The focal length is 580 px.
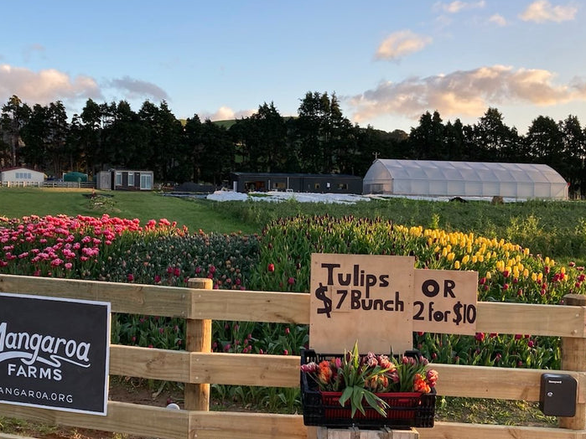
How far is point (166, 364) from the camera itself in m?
3.28

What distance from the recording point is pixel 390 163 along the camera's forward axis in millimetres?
62485

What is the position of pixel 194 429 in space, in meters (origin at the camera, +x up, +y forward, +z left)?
(-1.19, 3.25, 0.56)

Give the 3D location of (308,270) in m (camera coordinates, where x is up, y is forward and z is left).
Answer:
(-0.58, 6.61, -0.16)

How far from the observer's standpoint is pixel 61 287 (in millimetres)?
3400

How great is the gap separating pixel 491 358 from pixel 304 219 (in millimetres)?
4240

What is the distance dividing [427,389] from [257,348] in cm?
285

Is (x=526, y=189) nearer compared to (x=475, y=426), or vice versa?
(x=475, y=426)

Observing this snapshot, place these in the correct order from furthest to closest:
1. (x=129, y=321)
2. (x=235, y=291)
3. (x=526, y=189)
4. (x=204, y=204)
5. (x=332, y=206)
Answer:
(x=526, y=189) > (x=204, y=204) > (x=332, y=206) > (x=129, y=321) > (x=235, y=291)

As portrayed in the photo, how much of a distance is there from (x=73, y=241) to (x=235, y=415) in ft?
17.9

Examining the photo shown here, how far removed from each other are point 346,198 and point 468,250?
33393 millimetres

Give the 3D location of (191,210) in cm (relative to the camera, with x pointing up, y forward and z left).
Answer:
(41, 2677, 478)

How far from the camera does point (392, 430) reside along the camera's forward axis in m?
2.78

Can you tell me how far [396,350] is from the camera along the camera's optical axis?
3186 millimetres

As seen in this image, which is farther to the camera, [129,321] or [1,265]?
[1,265]

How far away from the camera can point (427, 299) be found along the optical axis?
3306 millimetres

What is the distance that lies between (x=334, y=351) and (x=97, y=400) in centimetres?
144

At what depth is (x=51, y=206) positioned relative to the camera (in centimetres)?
2714

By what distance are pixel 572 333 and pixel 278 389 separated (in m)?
2.50

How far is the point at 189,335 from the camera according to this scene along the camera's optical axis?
3.31 metres

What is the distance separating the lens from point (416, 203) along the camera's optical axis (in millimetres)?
29178

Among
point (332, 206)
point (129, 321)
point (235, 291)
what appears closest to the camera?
point (235, 291)

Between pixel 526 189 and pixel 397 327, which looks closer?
pixel 397 327
